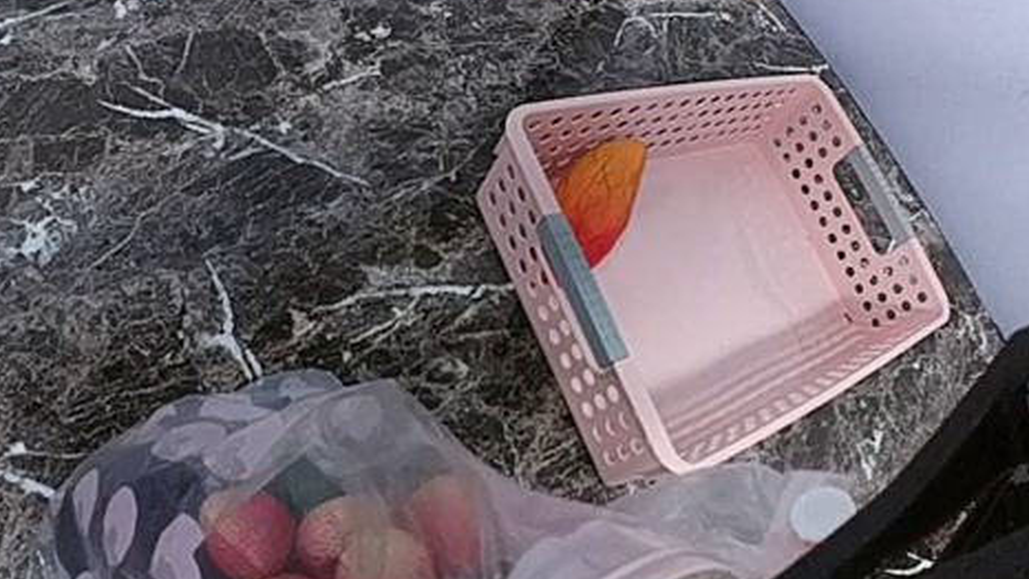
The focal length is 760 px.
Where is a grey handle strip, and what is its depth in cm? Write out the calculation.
Pixel: (566, 257)
Endpoints: (547, 218), (615, 362)
Apparent size = √((615 − 547)² + (362 − 218)²) = 159 px
True size ≈ 7.8 cm
Depth = focal length × true size / apparent size = 760 × 7.8 / 159 = 37.3 cm
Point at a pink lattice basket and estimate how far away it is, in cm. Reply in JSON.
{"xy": [767, 275], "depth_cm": 53.2}
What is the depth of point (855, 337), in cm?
52.4
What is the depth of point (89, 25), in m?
0.412
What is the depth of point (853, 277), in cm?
54.1
